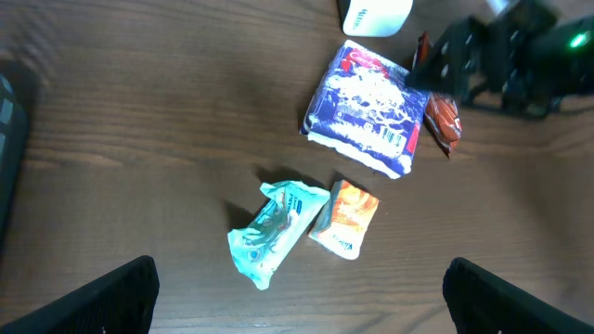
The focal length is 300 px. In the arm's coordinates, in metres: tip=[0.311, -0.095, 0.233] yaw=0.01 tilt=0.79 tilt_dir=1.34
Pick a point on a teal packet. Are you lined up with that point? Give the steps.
Teal packet: pixel (263, 242)
Going straight down, the gripper lands at: (247, 264)
Error right in the image: about 0.014 m
Error up in the image: about 0.021 m
Image right, in the arm's axes = (cos(yaw), sin(yaw)) = (cos(0.01), sin(0.01)) = (1.000, 0.010)
Image up, in the arm's axes = (-sin(yaw), cos(yaw)) = (-0.010, 1.000)
Move = error right * image right + error up * image up = 0.014 * (1.000, 0.010) + 0.021 * (-0.010, 1.000) = (0.014, 0.021) m
Goal = tip + move = (0.311, -0.095) + (0.014, 0.021) = (0.325, -0.074) m
Length of the move = sqrt(0.014^2 + 0.021^2) = 0.025 m
Lined up (within 0.02 m)? 0.025 >= 0.02, so no
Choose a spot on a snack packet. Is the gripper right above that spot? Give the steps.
Snack packet: pixel (339, 230)
Going straight down, the gripper lands at: (247, 264)
Error right in the image: about 0.093 m
Error up in the image: about 0.035 m
Image right, in the arm's axes = (cos(yaw), sin(yaw)) = (cos(0.01), sin(0.01)) = (1.000, 0.010)
Image up, in the arm's axes = (-sin(yaw), cos(yaw)) = (-0.010, 1.000)
Move = error right * image right + error up * image up = 0.093 * (1.000, 0.010) + 0.035 * (-0.010, 1.000) = (0.093, 0.036) m
Goal = tip + move = (0.311, -0.095) + (0.093, 0.036) = (0.404, -0.059) m
Length of the move = sqrt(0.093^2 + 0.036^2) = 0.100 m
Lined up (within 0.02 m)? 0.100 >= 0.02, so no
